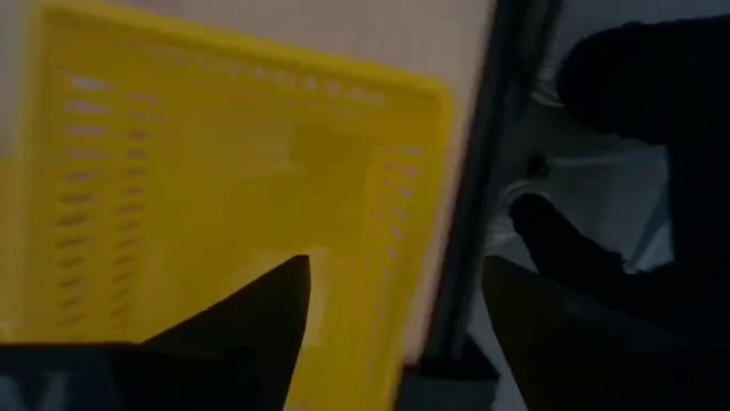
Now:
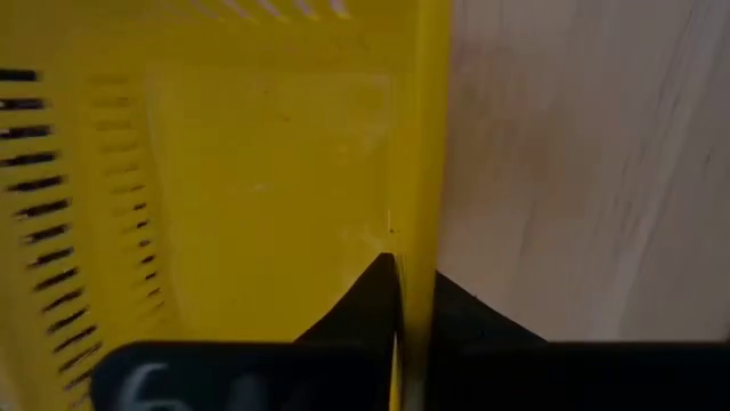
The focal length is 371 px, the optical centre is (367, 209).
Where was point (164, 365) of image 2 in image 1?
on the gripper
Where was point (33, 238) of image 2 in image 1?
out of view
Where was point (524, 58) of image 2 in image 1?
[192, 138]
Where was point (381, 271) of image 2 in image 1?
on the gripper
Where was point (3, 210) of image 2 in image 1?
out of view
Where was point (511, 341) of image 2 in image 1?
on the gripper
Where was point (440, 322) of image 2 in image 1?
on the gripper
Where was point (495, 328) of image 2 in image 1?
on the gripper
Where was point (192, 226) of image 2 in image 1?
out of view
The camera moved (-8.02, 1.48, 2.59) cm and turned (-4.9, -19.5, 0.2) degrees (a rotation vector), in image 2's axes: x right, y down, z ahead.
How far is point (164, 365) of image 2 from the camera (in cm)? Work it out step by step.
In image 1: it moves with the camera, so can't triangulate
Depth by eye ≈ 3.4 cm
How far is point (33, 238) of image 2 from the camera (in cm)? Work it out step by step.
In image 1: out of view, so can't triangulate
Depth by eye ≈ 13.6 cm
